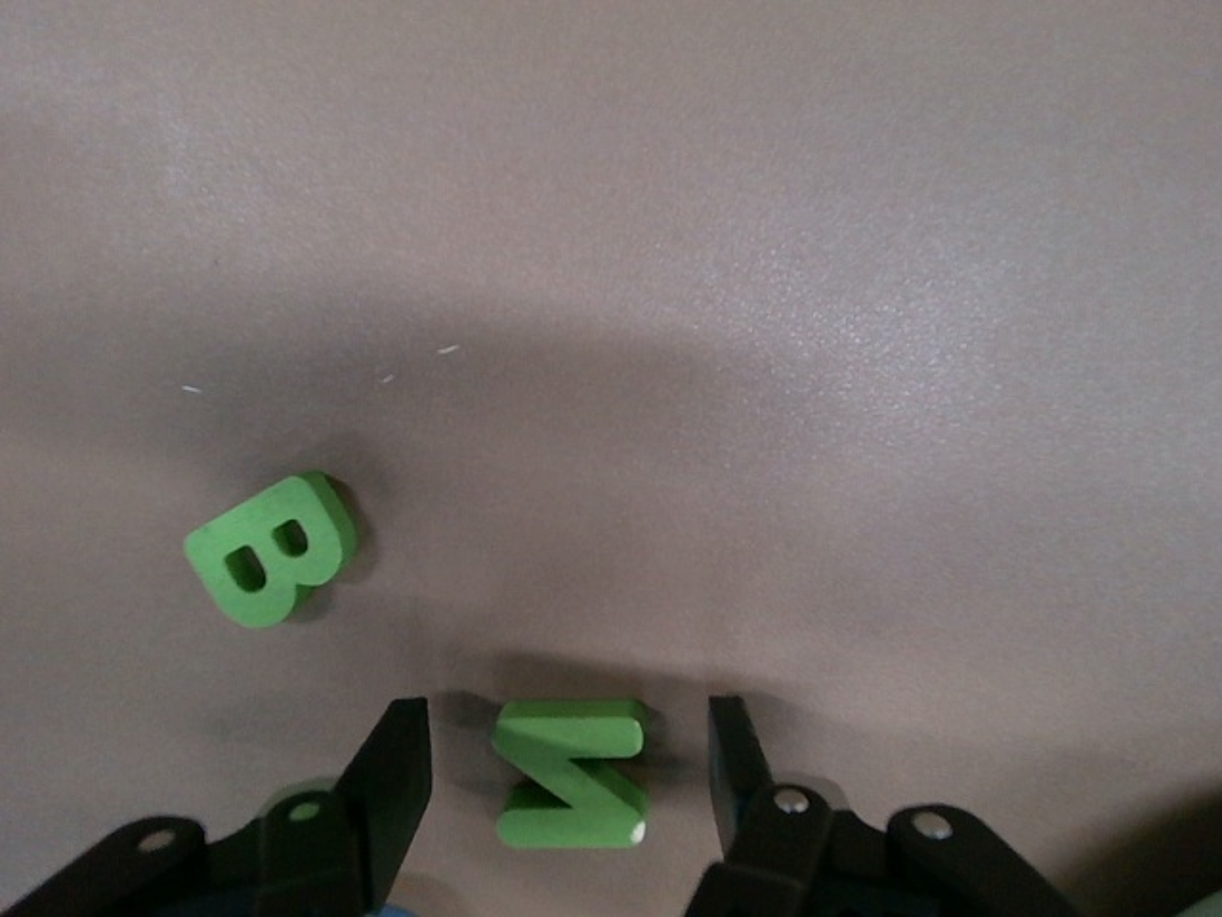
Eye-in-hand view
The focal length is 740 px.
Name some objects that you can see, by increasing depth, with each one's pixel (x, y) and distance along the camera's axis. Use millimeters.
green foam letter: [260, 558], 150 mm
green foam letter: [575, 799], 153 mm

